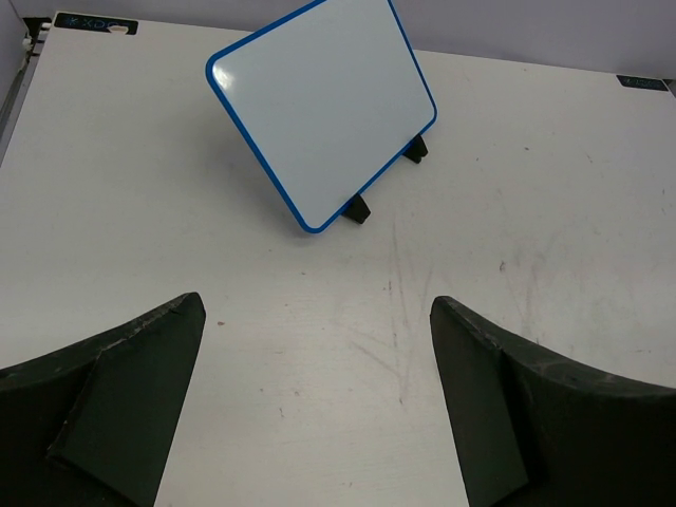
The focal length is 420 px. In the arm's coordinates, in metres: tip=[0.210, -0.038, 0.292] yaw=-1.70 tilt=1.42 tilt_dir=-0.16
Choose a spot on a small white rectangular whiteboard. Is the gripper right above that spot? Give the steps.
Small white rectangular whiteboard: at (322, 90)
Where the gripper would land: (264, 426)
Gap right in the image ≈ 0.029 m
Gap up in the image ≈ 0.350 m
Image right, in the arm's axes = (cos(yaw), sin(yaw)) = (cos(-1.70), sin(-1.70)) = (-0.129, -0.992)
Image up, in the arm's axes = (-sin(yaw), cos(yaw)) = (0.992, -0.129)
Move = gap right × image right + gap up × image up = 0.029 × (-0.129, -0.992) + 0.350 × (0.992, -0.129) = (0.343, -0.074) m
New position = tip + move = (0.210, -0.038) + (0.343, -0.074) = (0.553, -0.112) m
Distance to move = √(0.343² + (-0.074)²) = 0.351 m
Lined up (within 0.02 m)? 0.351 ≥ 0.02, so no
